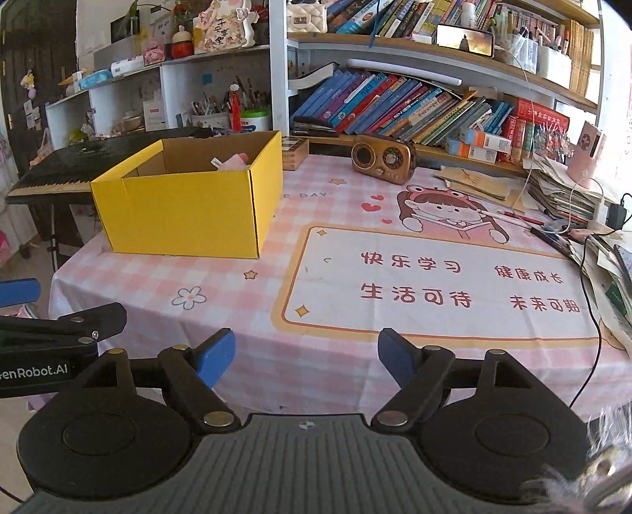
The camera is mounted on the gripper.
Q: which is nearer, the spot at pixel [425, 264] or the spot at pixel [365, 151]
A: spot at pixel [425, 264]
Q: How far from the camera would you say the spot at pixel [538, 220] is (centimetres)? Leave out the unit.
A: 49.1
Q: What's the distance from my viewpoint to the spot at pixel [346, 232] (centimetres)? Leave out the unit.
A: 42.4
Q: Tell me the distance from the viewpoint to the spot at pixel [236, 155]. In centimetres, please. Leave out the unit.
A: 46.0
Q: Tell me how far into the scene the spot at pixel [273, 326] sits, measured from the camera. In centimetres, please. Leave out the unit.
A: 28.5
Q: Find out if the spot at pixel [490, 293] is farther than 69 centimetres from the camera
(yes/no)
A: no
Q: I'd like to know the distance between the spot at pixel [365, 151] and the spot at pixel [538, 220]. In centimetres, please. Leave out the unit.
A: 42.0
